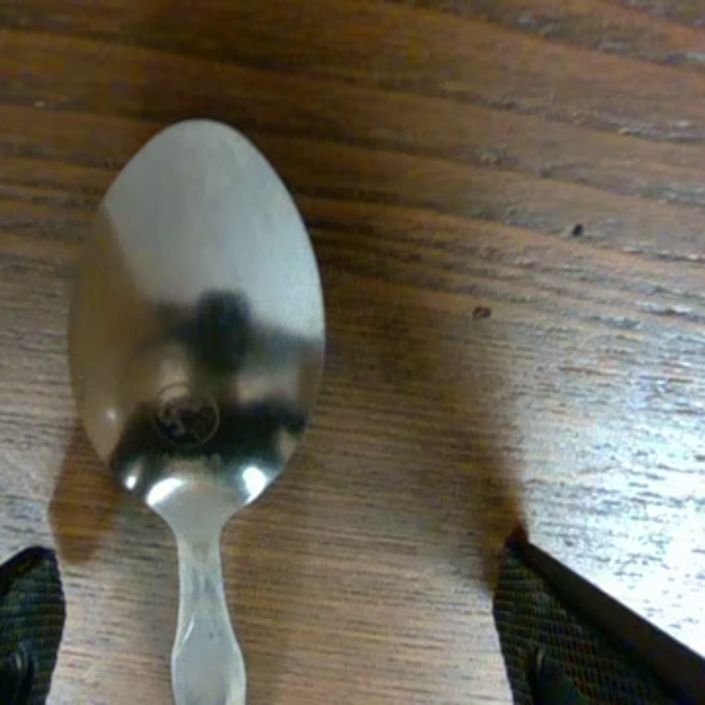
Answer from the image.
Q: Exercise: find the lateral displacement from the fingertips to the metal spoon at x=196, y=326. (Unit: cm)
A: Left: 0.8 cm
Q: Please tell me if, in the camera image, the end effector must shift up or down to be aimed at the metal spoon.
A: Up
